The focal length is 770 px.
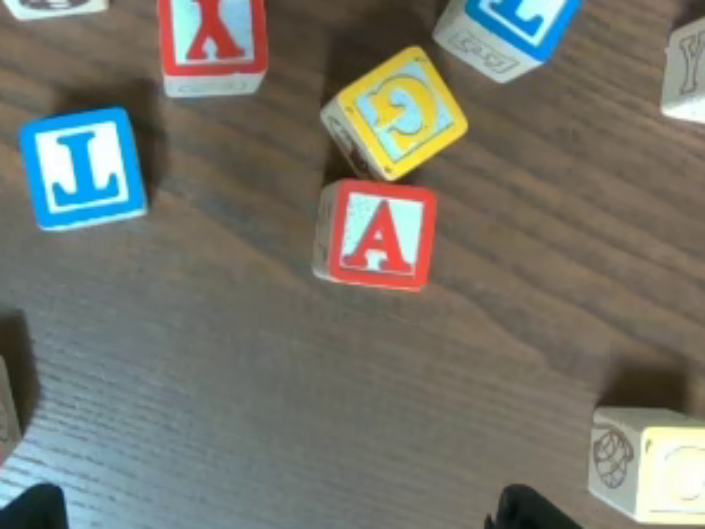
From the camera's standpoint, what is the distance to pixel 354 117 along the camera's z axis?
0.739ft

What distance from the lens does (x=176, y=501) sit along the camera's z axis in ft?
0.81

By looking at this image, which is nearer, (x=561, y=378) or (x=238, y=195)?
(x=238, y=195)

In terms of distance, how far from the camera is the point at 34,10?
22.5cm

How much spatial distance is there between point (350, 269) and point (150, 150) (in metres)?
0.08

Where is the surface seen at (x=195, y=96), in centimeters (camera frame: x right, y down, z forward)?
(-5.0, -5.3, 24.0)

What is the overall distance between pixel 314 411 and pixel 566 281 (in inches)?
3.83

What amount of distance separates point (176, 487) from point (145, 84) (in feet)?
0.43

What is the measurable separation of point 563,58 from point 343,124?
8.8 centimetres

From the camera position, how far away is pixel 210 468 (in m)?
0.25

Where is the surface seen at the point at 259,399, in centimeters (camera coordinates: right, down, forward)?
(-3.1, 4.4, 25.1)

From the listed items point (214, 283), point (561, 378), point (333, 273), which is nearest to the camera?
point (333, 273)

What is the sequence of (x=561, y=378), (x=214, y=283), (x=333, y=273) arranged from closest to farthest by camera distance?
(x=333, y=273), (x=214, y=283), (x=561, y=378)

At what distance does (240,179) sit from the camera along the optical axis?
0.25 m

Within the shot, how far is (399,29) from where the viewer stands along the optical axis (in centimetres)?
25.9

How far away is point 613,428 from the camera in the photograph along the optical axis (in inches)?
10.43

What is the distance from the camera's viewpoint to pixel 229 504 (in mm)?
250

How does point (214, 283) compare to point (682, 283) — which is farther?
point (682, 283)

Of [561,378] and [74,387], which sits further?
[561,378]

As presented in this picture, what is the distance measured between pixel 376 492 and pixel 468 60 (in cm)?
14.7

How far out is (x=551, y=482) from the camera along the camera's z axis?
274mm

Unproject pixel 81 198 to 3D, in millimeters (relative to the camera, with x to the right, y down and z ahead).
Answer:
(-76, -19, 208)

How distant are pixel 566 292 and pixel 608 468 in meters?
0.06
